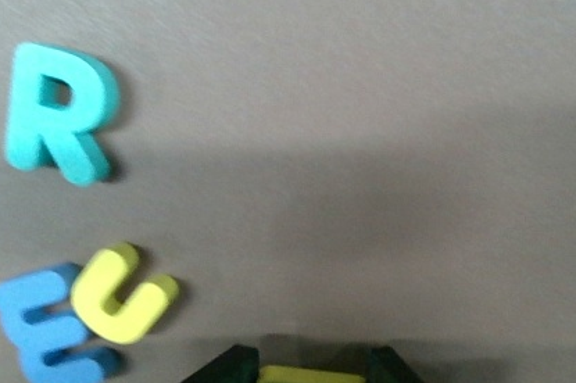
Q1. For a two-finger grasp, how wide is the blue letter at (47,131), in millimeters? Answer in JSON.
A1. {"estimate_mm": 26}

